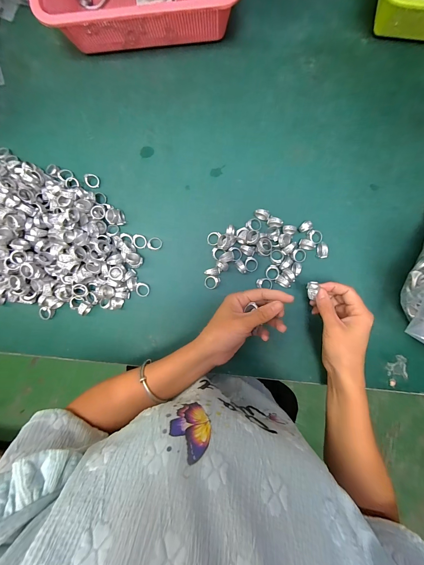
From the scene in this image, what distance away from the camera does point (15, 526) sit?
17.0 cm

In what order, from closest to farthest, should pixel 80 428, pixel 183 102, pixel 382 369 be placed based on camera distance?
pixel 80 428 < pixel 382 369 < pixel 183 102

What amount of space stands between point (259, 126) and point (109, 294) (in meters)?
0.36

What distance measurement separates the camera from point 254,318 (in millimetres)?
293

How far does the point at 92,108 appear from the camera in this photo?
1.374 ft

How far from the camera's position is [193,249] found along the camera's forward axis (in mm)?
390

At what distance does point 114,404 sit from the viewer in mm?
311

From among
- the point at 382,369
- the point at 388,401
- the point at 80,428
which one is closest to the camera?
the point at 80,428

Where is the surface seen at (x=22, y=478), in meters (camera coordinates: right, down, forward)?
(-0.140, 0.145, 0.183)

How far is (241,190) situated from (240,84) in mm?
177

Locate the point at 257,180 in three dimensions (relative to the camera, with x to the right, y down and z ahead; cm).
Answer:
(7.2, -16.3, 39.5)

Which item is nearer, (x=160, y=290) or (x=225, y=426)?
(x=225, y=426)

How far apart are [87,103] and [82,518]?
543 mm

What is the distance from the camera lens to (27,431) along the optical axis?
0.28 metres

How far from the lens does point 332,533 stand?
0.18 metres

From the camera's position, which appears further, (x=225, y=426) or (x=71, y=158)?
(x=71, y=158)

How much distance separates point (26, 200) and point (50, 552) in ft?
1.31

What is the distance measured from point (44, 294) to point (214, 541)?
0.37m

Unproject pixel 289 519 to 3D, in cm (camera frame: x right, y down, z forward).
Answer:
(5.6, 17.1, 17.9)

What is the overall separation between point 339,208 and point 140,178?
324mm

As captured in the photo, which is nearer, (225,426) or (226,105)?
(225,426)

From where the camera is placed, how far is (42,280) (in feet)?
1.24

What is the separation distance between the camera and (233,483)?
188 millimetres
